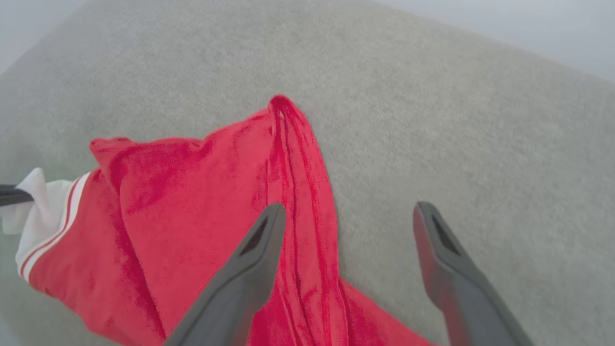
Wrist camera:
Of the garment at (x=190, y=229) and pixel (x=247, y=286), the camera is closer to pixel (x=247, y=286).
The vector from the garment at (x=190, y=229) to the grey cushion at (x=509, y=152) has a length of 10.5 inches.
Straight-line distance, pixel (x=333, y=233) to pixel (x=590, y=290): 7.0 inches.
